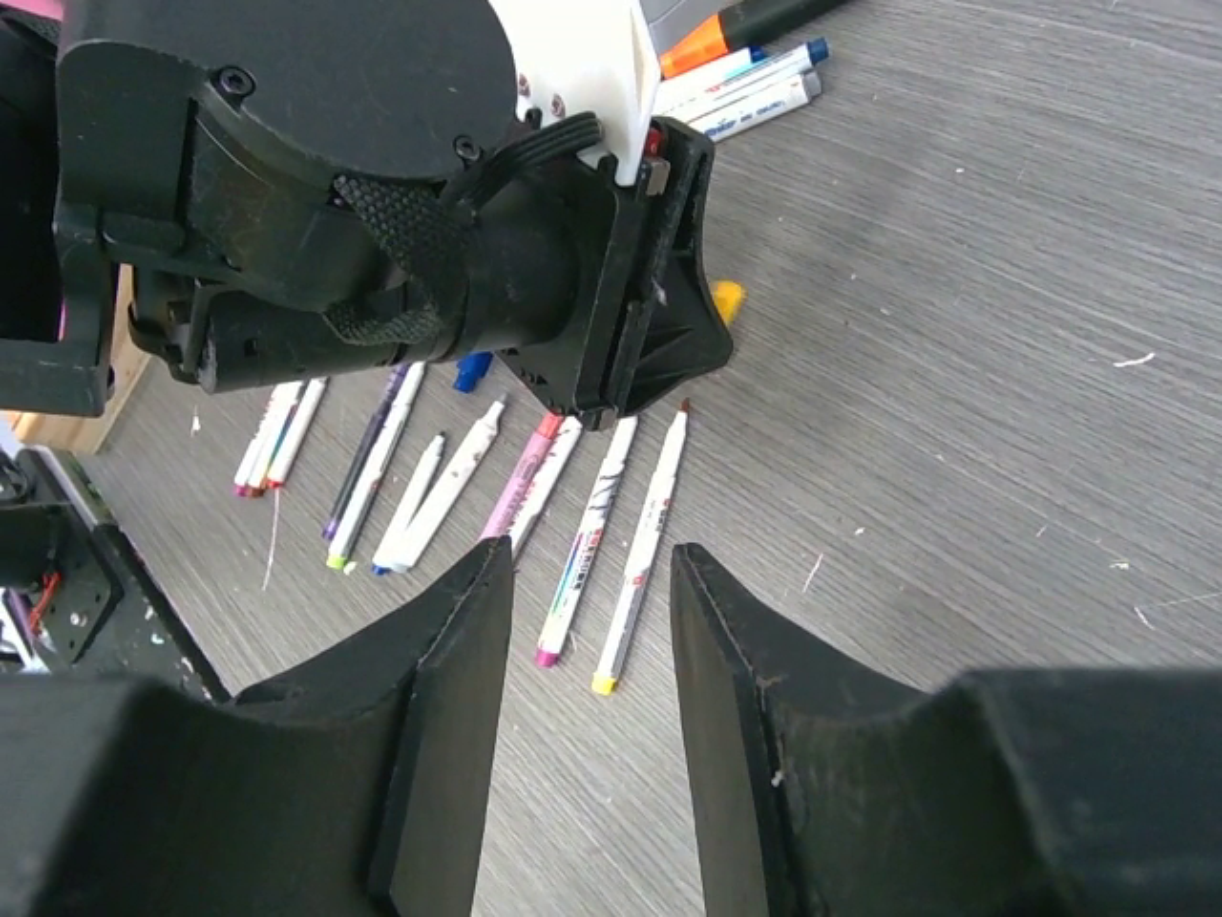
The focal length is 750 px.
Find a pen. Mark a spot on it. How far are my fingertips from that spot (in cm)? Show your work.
Where the fingertips would meet: pixel (589, 557), depth ≈ 14.9 cm
Pen: pixel (655, 511), depth ≈ 33.1 cm
Ahead = object depth - fingertip depth = 33.1 - 14.9 = 18.2 cm
Right of the fingertips ≈ 2.6 cm
Down from the fingertips ≈ 0.1 cm
Distance = √(ahead² + right² + down²) = √(18.2² + 2.6² + 0.1²) = 18.4 cm
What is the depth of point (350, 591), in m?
0.420
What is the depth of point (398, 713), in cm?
6.9
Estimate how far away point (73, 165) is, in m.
0.126
